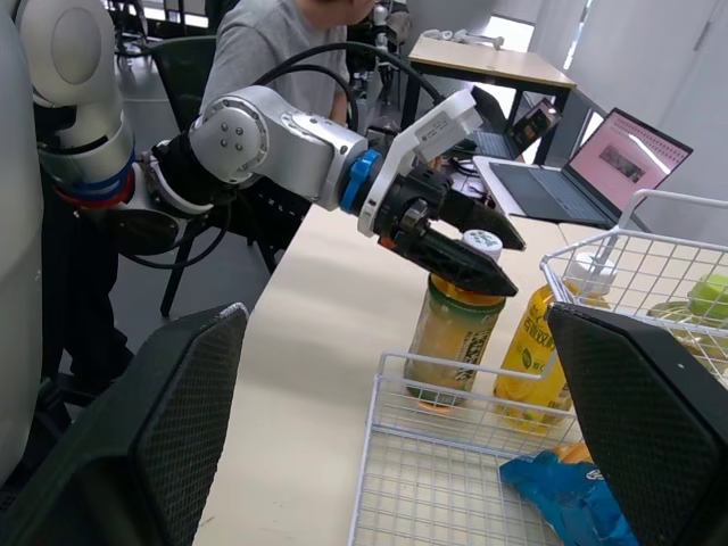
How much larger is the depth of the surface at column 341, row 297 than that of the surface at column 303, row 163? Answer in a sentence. The depth of the surface at column 341, row 297 exceeds that of the surface at column 303, row 163 by 6.6 in.
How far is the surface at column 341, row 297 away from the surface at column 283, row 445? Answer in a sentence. The surface at column 341, row 297 and the surface at column 283, row 445 are 7.5 in apart.
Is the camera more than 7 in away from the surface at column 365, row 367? Yes.
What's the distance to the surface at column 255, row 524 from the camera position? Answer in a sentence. From the lens, the surface at column 255, row 524 is about 11.0 in away.
